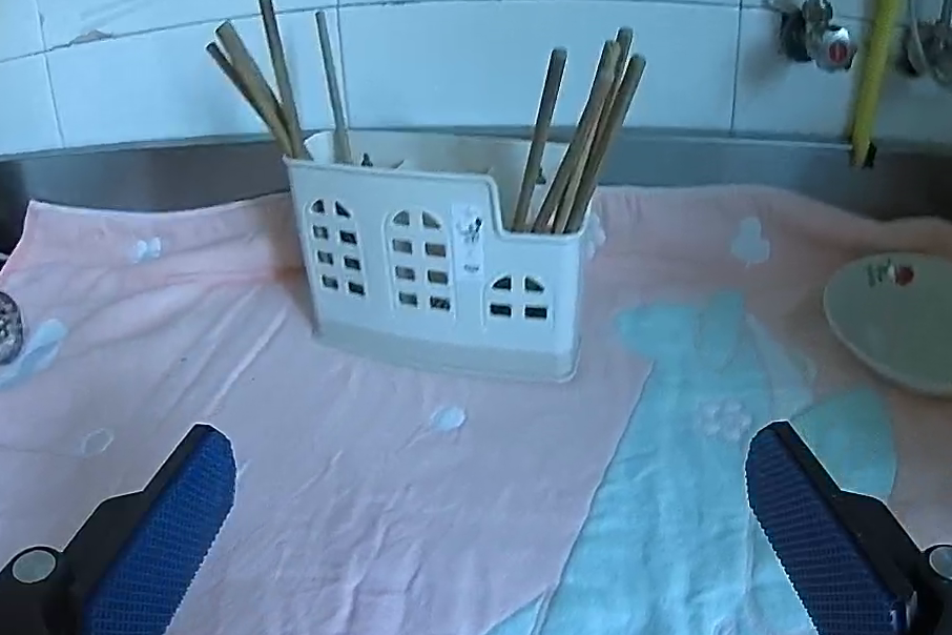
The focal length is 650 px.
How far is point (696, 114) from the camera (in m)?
0.519
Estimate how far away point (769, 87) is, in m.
0.502
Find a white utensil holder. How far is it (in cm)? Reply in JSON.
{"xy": [420, 278], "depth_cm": 40.7}
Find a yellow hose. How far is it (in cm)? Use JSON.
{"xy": [882, 64], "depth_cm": 46.0}
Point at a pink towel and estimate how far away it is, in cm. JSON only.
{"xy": [402, 510], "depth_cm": 32.6}
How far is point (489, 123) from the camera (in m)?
0.539
